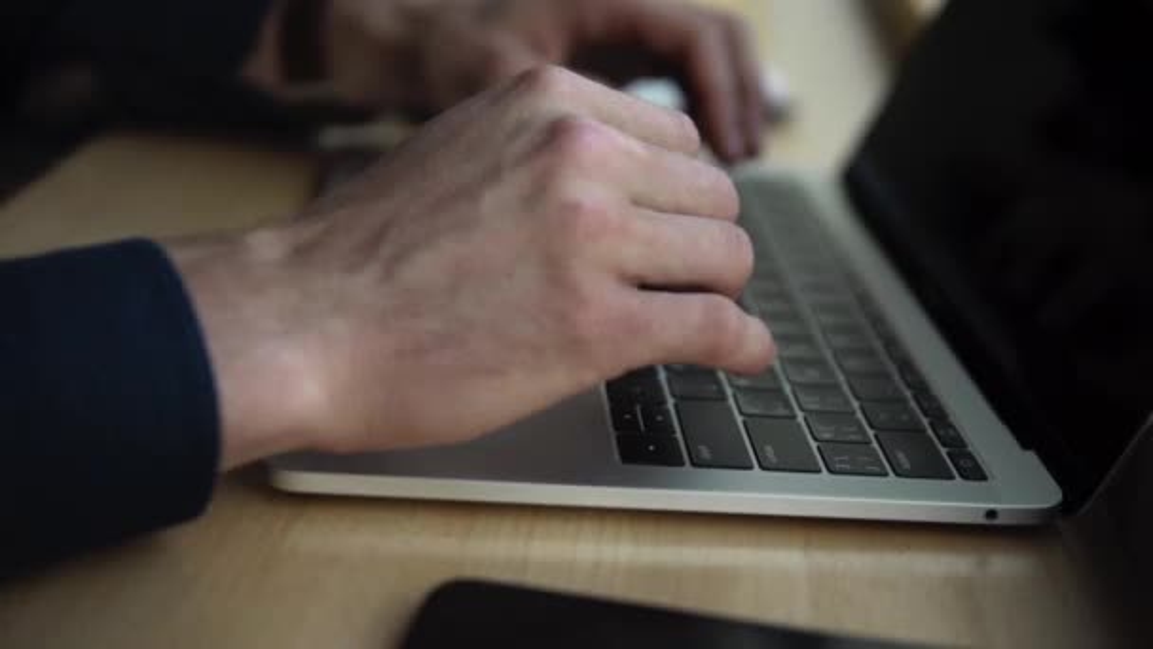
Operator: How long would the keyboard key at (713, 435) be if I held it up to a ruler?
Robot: 2.4 centimetres, roughly.
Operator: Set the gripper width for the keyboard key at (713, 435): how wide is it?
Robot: I'd put it at 1.7 centimetres.
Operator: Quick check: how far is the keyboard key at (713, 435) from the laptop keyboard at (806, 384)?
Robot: 5.0 centimetres or so.
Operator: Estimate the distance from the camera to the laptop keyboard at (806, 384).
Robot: It's about 44.8 centimetres away.
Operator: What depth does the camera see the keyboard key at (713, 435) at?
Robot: Looks like 41.1 centimetres.
